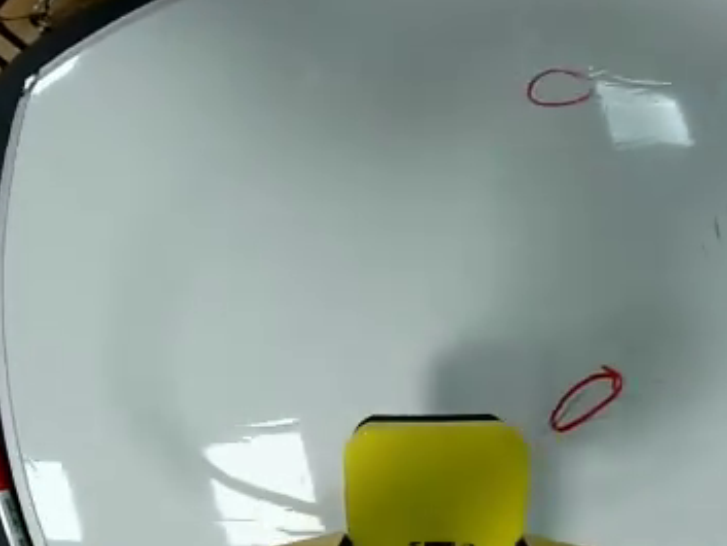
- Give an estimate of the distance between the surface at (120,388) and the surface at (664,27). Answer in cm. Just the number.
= 38.0
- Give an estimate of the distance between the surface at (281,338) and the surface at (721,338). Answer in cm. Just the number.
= 21.4
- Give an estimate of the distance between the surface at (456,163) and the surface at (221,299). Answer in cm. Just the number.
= 12.5
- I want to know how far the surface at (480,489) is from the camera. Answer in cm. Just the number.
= 9.0
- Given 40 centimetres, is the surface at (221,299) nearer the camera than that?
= Yes.
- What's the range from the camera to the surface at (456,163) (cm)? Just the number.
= 19.4
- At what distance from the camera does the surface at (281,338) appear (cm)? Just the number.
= 19.0
